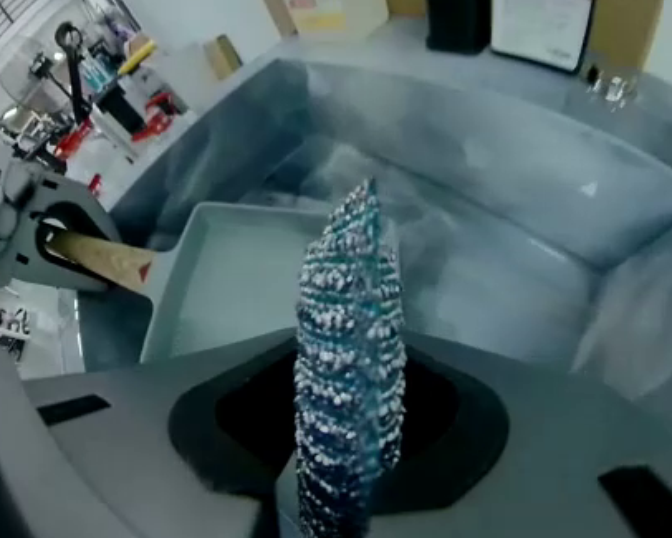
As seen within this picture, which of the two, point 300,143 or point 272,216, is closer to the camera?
point 272,216

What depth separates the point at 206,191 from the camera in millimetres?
290

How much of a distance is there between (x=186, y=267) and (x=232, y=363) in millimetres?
185

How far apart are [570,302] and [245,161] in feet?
1.277

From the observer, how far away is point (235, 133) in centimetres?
26.5

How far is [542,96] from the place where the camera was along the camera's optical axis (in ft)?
0.327

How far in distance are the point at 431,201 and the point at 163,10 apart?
1423 mm

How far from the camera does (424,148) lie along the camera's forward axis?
20.9 centimetres

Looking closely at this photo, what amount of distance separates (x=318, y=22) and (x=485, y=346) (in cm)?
34.2

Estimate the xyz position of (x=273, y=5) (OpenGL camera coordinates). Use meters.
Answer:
(-0.133, 0.504, -0.313)

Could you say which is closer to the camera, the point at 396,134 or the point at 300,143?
the point at 396,134

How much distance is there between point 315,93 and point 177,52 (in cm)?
87.2

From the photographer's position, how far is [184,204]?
28.0cm

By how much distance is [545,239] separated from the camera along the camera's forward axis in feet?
0.620

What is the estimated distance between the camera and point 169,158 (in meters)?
0.232

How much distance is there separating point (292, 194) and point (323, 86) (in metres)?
0.139

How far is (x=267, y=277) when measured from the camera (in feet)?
0.790

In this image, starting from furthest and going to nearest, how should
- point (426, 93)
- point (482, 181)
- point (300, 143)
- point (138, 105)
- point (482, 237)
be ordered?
point (138, 105), point (300, 143), point (482, 237), point (482, 181), point (426, 93)

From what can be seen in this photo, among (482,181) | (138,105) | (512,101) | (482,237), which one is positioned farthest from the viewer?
(138,105)

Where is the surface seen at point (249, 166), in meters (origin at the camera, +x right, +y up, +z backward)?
(-0.121, 0.135, -0.310)

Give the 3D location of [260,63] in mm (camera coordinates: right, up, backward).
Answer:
(-98, 246, -234)

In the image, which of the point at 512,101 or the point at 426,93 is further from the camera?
the point at 426,93

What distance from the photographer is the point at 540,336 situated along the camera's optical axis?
0.559 feet
